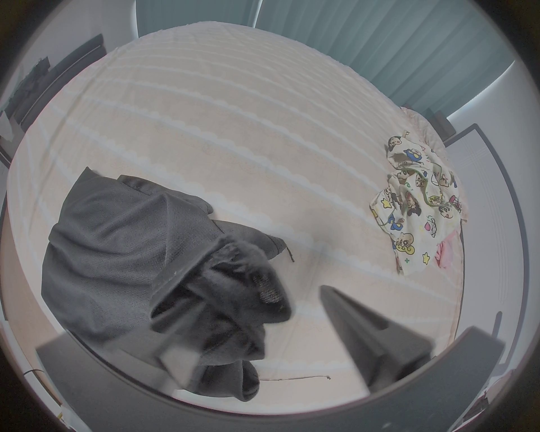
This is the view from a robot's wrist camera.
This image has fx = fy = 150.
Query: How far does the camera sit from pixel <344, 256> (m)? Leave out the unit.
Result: 0.184
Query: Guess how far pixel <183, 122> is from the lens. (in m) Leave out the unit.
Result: 0.175
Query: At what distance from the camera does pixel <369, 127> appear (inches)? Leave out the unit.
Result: 12.6
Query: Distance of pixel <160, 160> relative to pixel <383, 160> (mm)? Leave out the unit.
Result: 443
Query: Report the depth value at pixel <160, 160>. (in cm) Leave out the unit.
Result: 15.2
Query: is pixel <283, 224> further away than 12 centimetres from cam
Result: yes
